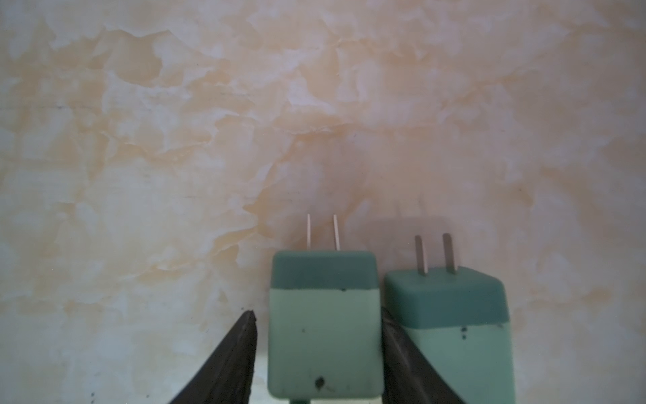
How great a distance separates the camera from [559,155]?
0.387 ft

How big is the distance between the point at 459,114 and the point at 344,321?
0.112 metres

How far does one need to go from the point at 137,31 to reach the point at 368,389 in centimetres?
18.6

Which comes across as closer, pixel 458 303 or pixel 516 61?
pixel 458 303

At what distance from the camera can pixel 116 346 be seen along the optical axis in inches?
4.14

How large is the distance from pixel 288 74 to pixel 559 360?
186 mm

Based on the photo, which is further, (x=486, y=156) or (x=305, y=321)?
(x=486, y=156)

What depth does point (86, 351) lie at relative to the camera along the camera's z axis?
4.13 inches

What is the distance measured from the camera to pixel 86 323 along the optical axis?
0.106 metres

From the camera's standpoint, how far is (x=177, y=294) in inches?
4.25

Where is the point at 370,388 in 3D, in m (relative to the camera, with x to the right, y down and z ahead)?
(0.019, 0.061, 0.075)

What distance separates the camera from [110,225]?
4.36 inches

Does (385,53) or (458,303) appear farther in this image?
(385,53)

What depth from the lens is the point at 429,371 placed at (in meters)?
0.062

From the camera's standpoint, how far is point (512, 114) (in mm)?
120

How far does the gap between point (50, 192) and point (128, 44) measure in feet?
0.264

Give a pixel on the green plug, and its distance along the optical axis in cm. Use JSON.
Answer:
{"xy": [323, 332], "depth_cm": 7.7}

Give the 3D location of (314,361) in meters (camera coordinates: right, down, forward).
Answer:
(0.000, 0.053, 0.075)
